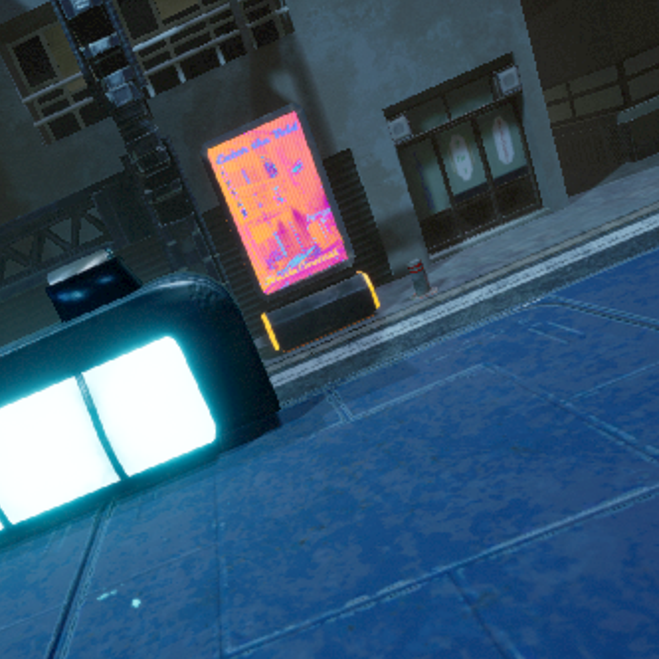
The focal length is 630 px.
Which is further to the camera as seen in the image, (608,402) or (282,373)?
(282,373)

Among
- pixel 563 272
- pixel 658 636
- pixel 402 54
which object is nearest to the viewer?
pixel 658 636

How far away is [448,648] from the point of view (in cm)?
67

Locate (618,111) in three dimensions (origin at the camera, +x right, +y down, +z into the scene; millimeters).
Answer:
(5825, -4358, 14849)

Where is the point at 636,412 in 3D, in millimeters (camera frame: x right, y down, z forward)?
(453, 133, 1018)

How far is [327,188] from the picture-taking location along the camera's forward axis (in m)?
10.2

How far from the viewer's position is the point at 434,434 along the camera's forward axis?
3.86 ft

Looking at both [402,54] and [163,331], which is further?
[402,54]

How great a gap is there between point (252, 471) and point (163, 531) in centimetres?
23

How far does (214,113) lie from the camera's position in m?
11.3

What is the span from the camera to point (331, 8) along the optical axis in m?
11.4

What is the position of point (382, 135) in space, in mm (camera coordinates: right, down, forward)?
(831, -3314, 11933)

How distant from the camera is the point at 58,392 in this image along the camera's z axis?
1.35m

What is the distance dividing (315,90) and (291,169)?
1327 millimetres

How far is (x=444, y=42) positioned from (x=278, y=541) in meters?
12.2

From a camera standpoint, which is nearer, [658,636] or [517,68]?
[658,636]

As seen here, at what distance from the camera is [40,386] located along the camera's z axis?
1.35m

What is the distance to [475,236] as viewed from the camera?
42.4 feet

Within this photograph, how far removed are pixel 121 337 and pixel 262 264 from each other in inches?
422

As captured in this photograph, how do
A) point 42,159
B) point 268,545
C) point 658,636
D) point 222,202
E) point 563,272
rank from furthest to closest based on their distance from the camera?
point 42,159 > point 222,202 > point 563,272 > point 268,545 > point 658,636

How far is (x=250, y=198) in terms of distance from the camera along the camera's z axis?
463 inches

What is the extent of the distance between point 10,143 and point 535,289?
8753 mm

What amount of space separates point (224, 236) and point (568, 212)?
6.13m
